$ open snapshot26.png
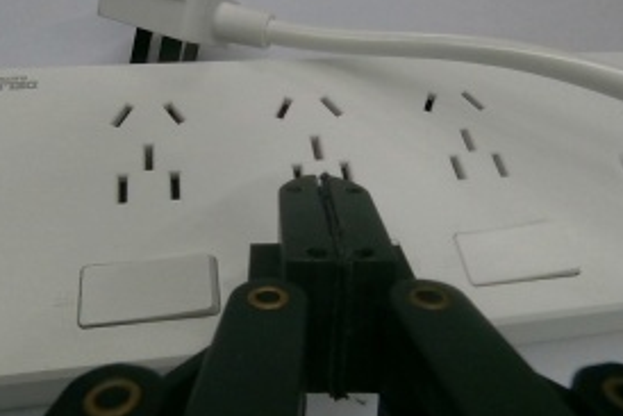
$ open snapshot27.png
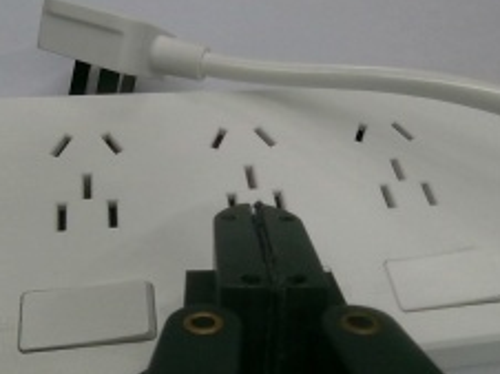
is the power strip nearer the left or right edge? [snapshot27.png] right
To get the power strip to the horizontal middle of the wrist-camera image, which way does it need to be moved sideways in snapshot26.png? left
